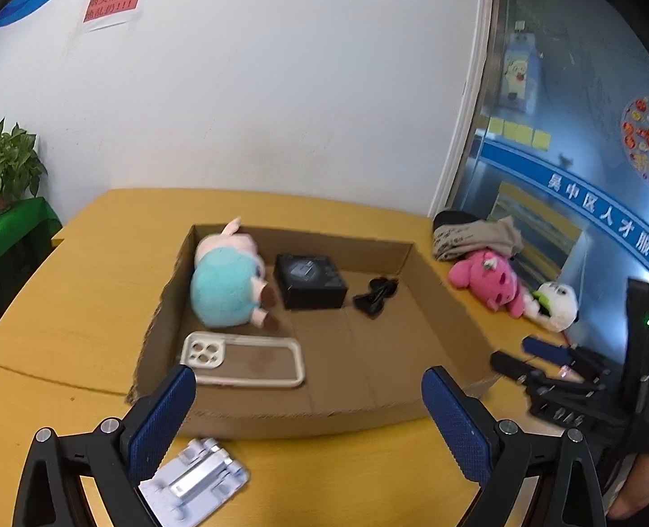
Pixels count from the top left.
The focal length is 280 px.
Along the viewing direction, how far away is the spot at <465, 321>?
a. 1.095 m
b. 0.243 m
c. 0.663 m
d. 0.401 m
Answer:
d
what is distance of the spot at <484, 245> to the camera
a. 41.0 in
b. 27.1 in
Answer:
b
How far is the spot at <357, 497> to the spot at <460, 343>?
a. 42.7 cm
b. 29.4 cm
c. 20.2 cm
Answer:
b
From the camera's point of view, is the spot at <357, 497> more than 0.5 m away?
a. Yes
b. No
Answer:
b
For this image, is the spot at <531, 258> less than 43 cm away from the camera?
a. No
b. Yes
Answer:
a
